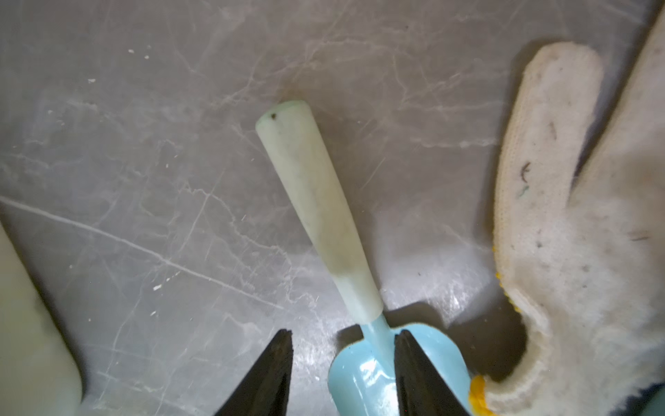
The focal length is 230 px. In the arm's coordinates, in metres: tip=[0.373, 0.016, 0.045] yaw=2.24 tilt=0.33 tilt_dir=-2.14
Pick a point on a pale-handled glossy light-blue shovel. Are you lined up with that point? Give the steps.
Pale-handled glossy light-blue shovel: pixel (316, 208)
Going straight down, the gripper lands at: (345, 308)
Offset right in the image ≈ -0.013 m
Offset up in the image ≈ 0.048 m
Image right, in the arm's axes = (cos(yaw), sin(yaw)) = (cos(2.24), sin(2.24)) = (-0.620, 0.784)
Image up, in the arm's axes = (-sin(yaw), cos(yaw)) = (-0.784, -0.620)
Move = offset right * image right + offset up * image up = -0.013 * (-0.620, 0.784) + 0.048 * (-0.784, -0.620) = (-0.030, -0.040) m
Target = tip + move = (0.373, 0.016) + (-0.030, -0.040) = (0.343, -0.024) m
Distance to move = sqrt((-0.030)^2 + (-0.040)^2) = 0.050 m
Lined up (within 0.02 m)? 0.050 >= 0.02, so no
